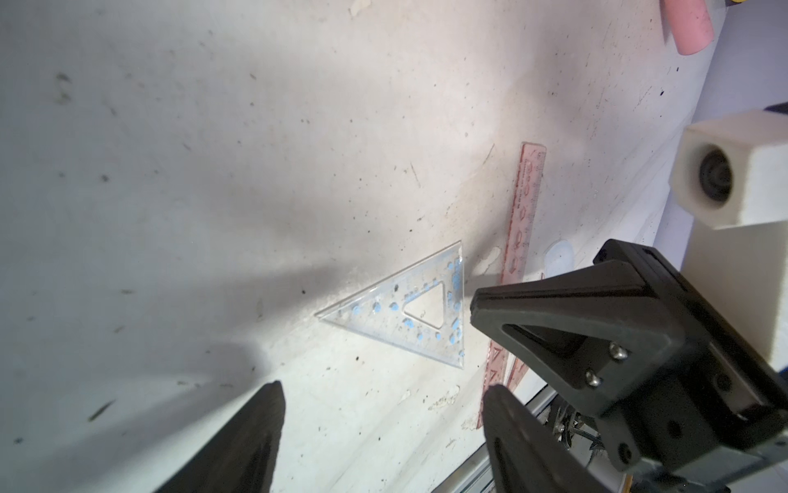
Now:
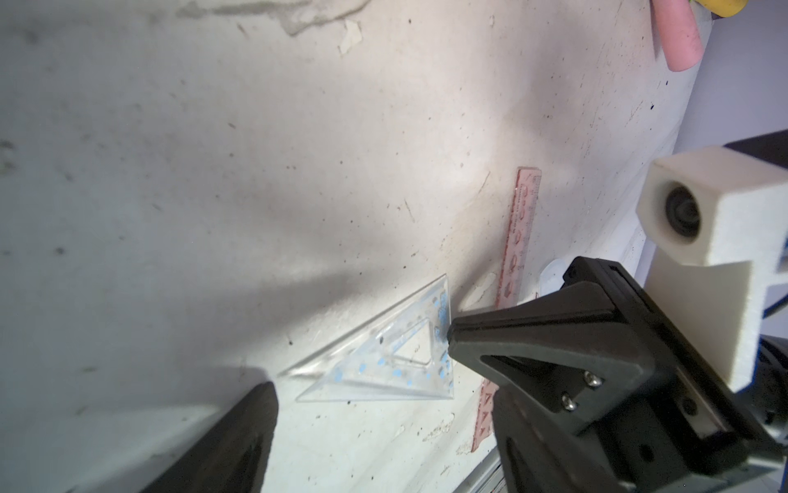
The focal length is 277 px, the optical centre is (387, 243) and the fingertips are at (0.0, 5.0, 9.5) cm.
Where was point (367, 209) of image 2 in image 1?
[375, 169]
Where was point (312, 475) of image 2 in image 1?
[323, 426]
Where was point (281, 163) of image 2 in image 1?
[296, 116]
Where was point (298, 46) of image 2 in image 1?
[312, 6]
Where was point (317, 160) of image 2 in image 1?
[329, 117]
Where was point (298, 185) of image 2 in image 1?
[311, 139]
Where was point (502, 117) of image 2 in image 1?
[506, 90]
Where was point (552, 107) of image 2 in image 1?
[557, 84]
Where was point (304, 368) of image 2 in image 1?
[317, 317]
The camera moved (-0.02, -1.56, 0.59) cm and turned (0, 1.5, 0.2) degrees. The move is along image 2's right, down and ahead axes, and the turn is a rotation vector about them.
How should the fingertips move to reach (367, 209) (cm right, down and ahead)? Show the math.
Same point in image 1: (375, 169)
Lens distortion: small
Without the rotation = (375, 169) rotated by (0, -1.5, -0.2) degrees = (367, 169)
Parallax in y = 169 - 209 = -40 px
Pixels from centre = 169 - 243 = -74 px
Depth = (focal length * move down - pixels from centre * move ahead) / parallax = (277 * (-1.56) - (-74) * 0.59) / (-40) = (-432.12 - (-43.66)) / (-40) = -388.46 / (-40) = 9.7 cm
Right of the camera = (x - centre x) * depth / focal length = (367 - 387) * 9.7 / 277 = -0.7 cm
Down from the camera = (y - centre y) * depth / focal length = (209 - 243) * 9.7 / 277 = -1.2 cm
From the fingertips = (right, down, depth) - fingertips = (-0.7, -1.2, 9.7) - (0.0, 5.0, 9.5) = (-0.7, -6.2, 0.2) cm
Is that point where the fingertips would close? no
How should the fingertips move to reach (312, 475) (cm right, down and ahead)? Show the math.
Same point in image 1: (323, 426)
Lens distortion: small
Without the rotation = (323, 426) rotated by (0, -1.5, -0.2) degrees = (316, 427)
Parallax in y = 427 - 475 = -48 px
Pixels from centre = 427 - 243 = 184 px
Depth = (focal length * move down - pixels from centre * move ahead) / parallax = (277 * (-1.56) - 184 * 0.59) / (-48) = (-432.12 - 108.56) / (-48) = -540.68 / (-48) = 11.3 cm
Right of the camera: about -3.0 cm
Down from the camera: about 8.9 cm
From the fingertips = (right, down, depth) - fingertips = (-3.0, 8.9, 11.3) - (0.0, 5.0, 9.5) = (-3.0, 3.9, 1.8) cm
Is that point where the fingertips would close? no
